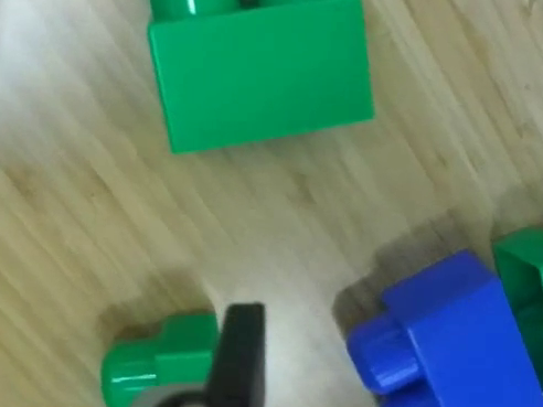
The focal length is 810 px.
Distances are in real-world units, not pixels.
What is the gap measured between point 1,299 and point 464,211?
0.163 meters

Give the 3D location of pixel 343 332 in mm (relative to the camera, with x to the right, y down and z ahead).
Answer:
(27, 48, 298)

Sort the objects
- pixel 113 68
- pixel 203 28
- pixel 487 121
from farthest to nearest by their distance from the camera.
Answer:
pixel 487 121 → pixel 113 68 → pixel 203 28

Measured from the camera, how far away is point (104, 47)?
261mm

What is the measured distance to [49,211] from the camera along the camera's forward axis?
273 mm

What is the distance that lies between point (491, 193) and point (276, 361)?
101 mm

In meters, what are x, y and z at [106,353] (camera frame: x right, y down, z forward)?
(-0.054, 0.049, 0.269)

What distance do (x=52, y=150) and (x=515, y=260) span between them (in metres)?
0.161

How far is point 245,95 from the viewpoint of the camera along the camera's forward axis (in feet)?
0.784

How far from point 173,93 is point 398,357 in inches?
4.50

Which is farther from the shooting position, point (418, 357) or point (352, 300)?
point (352, 300)

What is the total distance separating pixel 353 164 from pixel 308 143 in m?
0.018

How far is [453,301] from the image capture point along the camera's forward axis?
0.267m

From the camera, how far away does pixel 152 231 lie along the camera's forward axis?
10.99 inches

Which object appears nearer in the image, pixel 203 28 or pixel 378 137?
pixel 203 28

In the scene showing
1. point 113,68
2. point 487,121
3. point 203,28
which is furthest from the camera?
point 487,121

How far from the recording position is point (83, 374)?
11.46 inches

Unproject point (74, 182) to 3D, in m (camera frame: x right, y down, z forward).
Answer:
(-0.064, -0.007, 0.271)

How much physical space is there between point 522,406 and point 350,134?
11.3cm

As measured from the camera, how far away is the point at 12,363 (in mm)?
286

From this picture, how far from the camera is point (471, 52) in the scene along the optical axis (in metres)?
0.276

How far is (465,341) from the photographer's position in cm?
26.8
